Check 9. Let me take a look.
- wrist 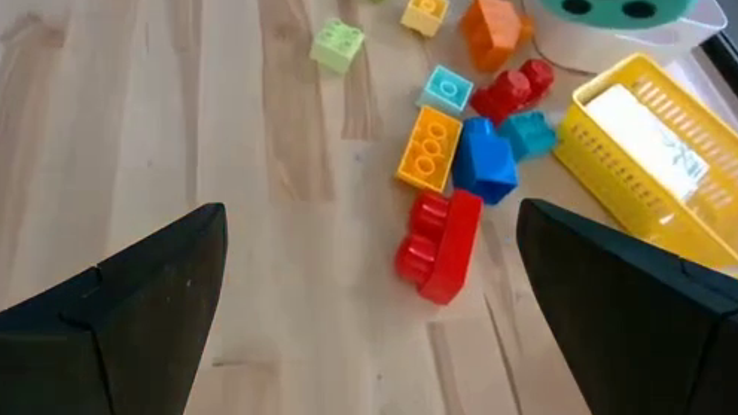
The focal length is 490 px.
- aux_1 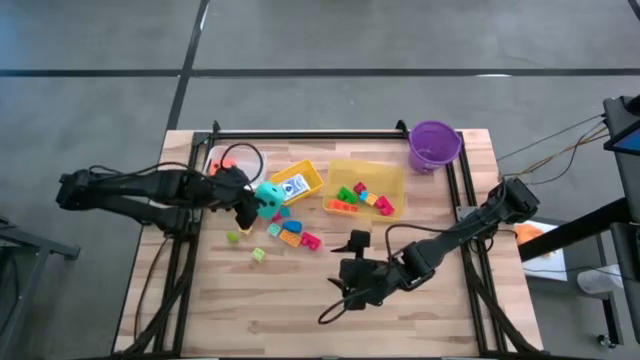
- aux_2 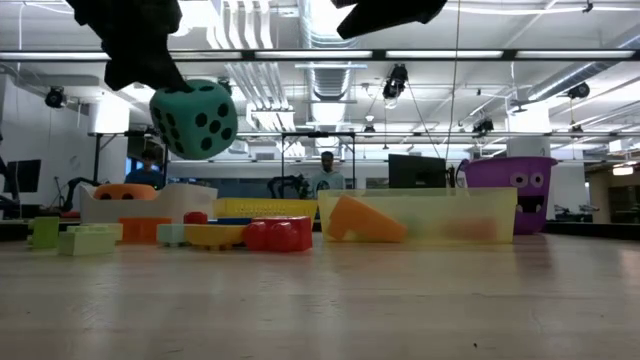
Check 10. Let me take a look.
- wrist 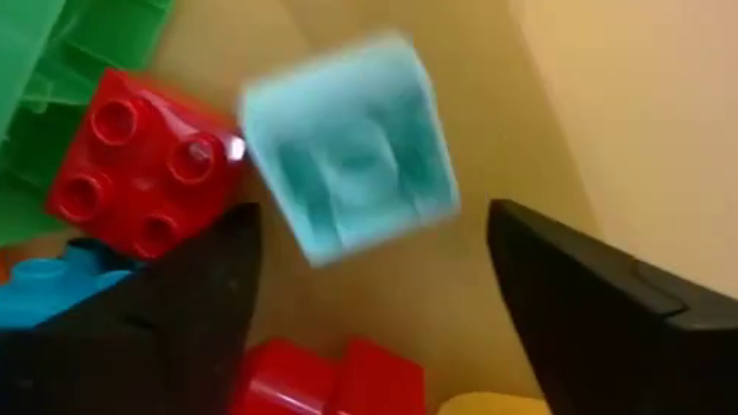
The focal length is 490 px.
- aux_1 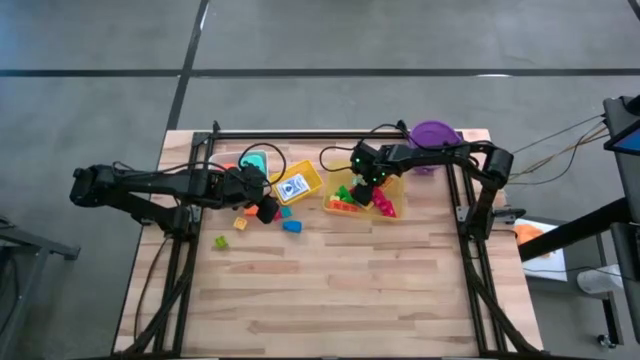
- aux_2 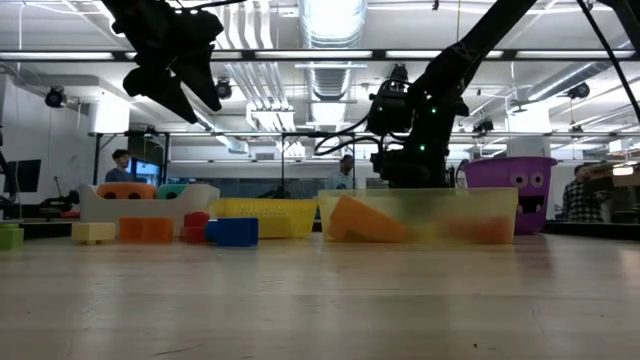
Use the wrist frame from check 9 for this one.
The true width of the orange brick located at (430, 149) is 32 mm.
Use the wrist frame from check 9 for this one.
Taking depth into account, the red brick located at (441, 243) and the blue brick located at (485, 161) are 69 mm apart.
